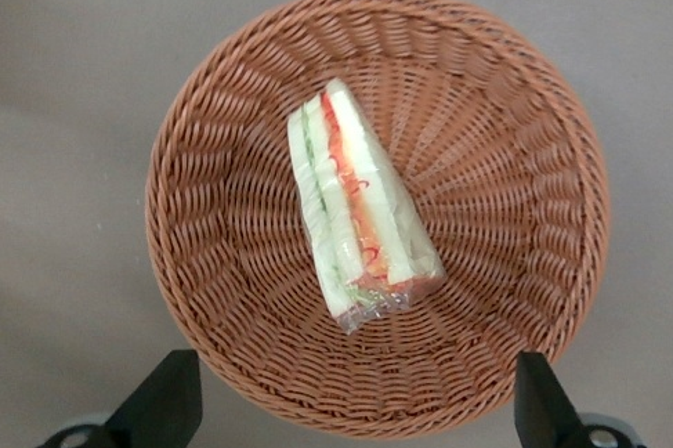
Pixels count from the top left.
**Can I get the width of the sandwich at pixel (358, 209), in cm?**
approx. 5.8 centimetres

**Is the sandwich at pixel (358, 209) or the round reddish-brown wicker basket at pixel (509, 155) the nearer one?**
the sandwich

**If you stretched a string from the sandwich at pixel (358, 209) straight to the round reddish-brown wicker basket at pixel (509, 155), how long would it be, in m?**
approx. 0.133 metres

